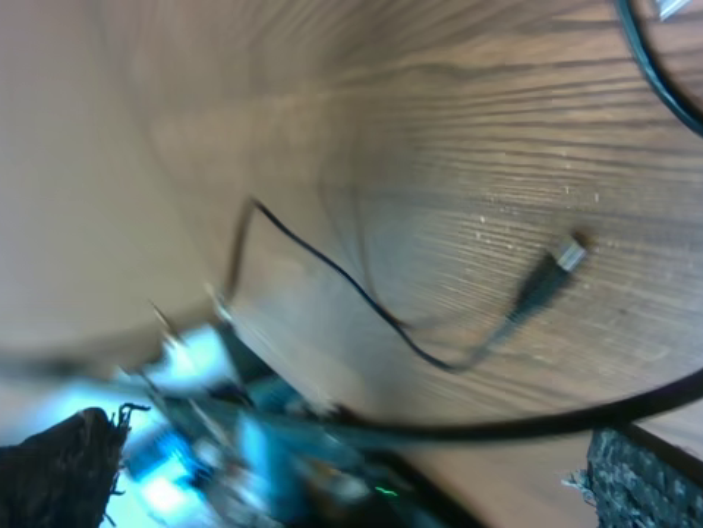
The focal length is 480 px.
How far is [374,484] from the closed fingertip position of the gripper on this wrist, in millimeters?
411

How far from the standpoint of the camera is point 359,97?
11.01 inches

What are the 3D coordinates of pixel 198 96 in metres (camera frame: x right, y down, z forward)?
(-0.164, -0.180, 0.511)

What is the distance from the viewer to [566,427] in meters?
0.26

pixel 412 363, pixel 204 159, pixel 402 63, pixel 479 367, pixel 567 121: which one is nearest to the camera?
pixel 567 121

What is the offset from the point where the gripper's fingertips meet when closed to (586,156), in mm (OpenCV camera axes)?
(88, -76, 84)

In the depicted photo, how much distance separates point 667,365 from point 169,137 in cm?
68.5

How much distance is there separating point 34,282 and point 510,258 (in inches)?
30.72

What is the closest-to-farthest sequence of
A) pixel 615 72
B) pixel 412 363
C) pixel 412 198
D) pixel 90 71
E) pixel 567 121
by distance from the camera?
pixel 615 72
pixel 567 121
pixel 412 198
pixel 412 363
pixel 90 71

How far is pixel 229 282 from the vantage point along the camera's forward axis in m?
0.80

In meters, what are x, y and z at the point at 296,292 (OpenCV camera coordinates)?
(-0.061, 0.032, 0.535)

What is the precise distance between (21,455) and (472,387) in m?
0.29

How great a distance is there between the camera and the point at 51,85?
71.9 cm

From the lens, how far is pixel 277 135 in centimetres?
39.3

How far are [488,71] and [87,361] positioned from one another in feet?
2.76

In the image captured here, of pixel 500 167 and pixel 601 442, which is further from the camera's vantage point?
pixel 500 167

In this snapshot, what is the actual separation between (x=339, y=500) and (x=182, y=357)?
21.47 inches

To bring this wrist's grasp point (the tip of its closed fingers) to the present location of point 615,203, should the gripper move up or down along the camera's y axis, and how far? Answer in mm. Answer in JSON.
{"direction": "up", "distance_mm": 58}

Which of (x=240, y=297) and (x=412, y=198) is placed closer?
(x=412, y=198)

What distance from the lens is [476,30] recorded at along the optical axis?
0.638ft

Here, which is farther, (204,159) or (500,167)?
(204,159)

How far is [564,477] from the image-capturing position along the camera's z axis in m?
0.28

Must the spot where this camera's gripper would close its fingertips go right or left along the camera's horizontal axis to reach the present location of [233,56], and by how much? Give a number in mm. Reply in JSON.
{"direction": "left", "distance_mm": 100}

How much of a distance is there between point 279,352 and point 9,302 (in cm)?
42.9

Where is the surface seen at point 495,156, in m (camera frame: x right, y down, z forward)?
(0.066, -0.049, 0.216)

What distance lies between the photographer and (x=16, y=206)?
0.72 m

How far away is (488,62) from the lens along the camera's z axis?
19.7 centimetres
